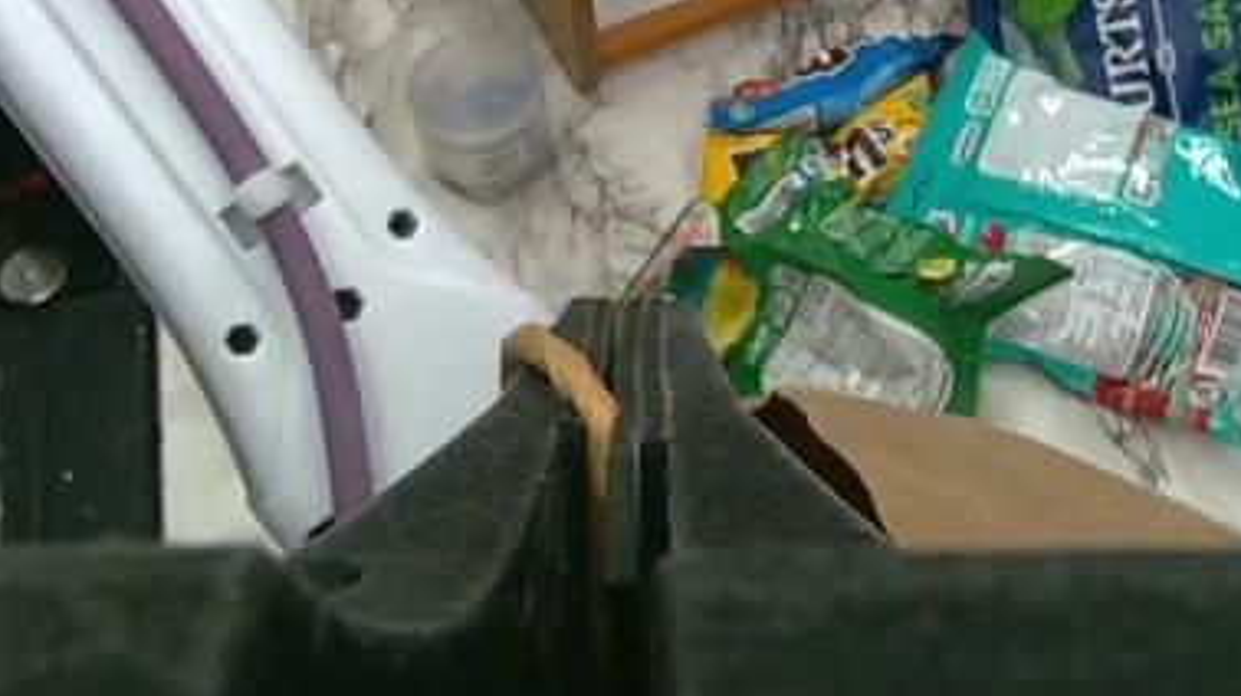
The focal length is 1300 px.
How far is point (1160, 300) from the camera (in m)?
0.514
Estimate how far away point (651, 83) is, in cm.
62.9
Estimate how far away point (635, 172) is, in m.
0.596
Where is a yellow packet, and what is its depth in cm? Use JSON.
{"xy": [868, 152], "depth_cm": 56.0}
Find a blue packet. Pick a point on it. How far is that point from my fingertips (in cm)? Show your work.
Where the fingertips would meet: at (622, 319), depth ≈ 14.9 cm
Blue packet: at (1190, 238), depth ≈ 51.6 cm
Forward = object depth - fingertip depth = 51.6 - 14.9 = 36.7 cm
Right of the fingertips ≈ 21.0 cm
Down from the fingertips ≈ 1.3 cm
Distance = √(forward² + right² + down²) = √(36.7² + 21.0² + 1.3²) = 42.3 cm
